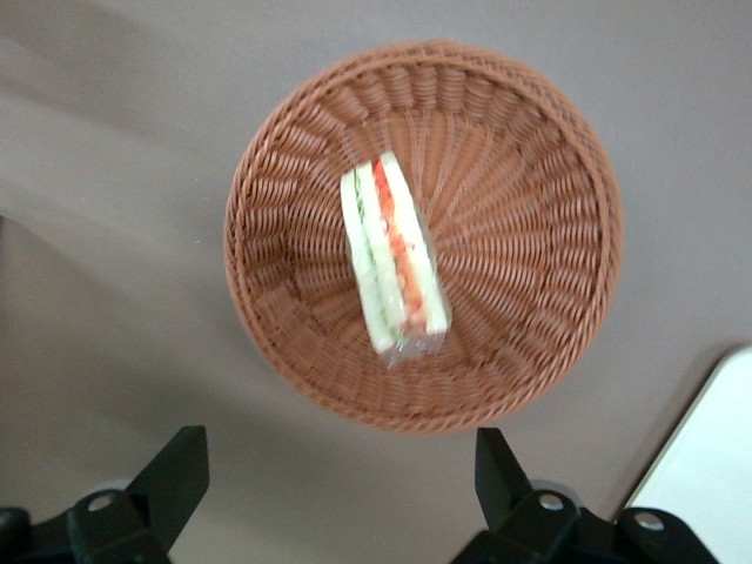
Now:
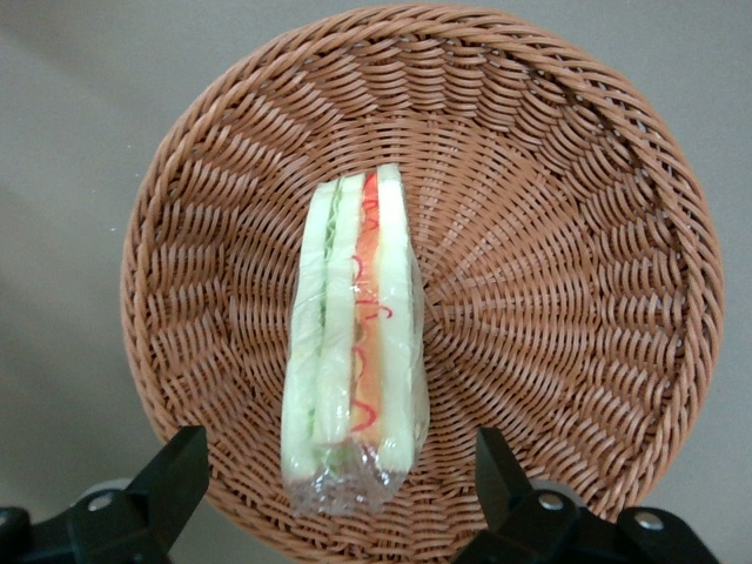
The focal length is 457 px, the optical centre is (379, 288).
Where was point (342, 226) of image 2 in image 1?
[367, 200]
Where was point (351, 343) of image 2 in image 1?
[395, 269]
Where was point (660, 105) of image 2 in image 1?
[560, 69]
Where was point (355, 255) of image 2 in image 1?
[381, 217]
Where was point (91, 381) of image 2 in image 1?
[204, 354]
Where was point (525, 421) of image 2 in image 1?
[516, 305]
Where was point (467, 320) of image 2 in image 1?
[461, 245]
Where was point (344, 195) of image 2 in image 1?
[362, 180]
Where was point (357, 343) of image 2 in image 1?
[398, 268]
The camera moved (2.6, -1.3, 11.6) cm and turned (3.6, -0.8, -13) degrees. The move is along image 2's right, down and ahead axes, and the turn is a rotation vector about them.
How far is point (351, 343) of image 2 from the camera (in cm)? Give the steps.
Match in image 1: (395, 269)
Lens distortion: small
Without the rotation = (395, 269) rotated by (-3.6, 0.8, 13) degrees = (402, 302)
Parallax in x = 402 - 351 = 51 px
Pixels from centre = 402 - 379 = 23 px
Depth = (focal length * move right - pixels from centre * move ahead) / parallax = (457 * 2.6 - 23 * 11.6) / 51 = (1188.2 - 266.8) / 51 = 921.4 / 51 = 18.1 cm
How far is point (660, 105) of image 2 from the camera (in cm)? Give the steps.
Match in image 1: (560, 69)
Lens distortion: small
Without the rotation = (560, 69) rotated by (-3.6, 0.8, 13) degrees = (604, 147)
Parallax in x = 604 - 660 = -56 px
Pixels from centre = 604 - 379 = 225 px
Depth = (focal length * move right - pixels from centre * move ahead) / parallax = (457 * 2.6 - 225 * 11.6) / (-56) = (1188.2 - 2610) / (-56) = -1421.8 / (-56) = 25.4 cm
